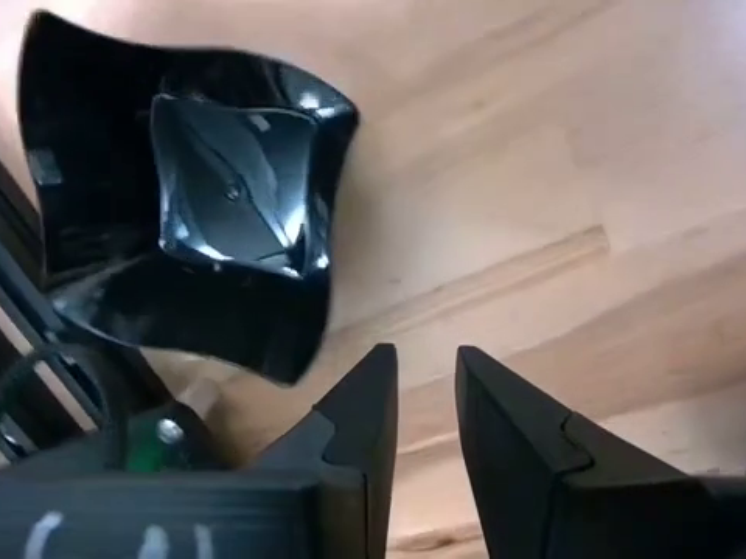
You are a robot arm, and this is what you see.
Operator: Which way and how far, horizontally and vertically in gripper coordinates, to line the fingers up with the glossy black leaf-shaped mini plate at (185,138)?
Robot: It's 7.4cm left and 4.4cm up in the gripper's frame.
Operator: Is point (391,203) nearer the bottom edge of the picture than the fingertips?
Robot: No.
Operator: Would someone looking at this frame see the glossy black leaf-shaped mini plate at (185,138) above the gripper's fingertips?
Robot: Yes.
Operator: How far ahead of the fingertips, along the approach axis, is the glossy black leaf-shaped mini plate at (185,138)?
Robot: 6.9cm forward.
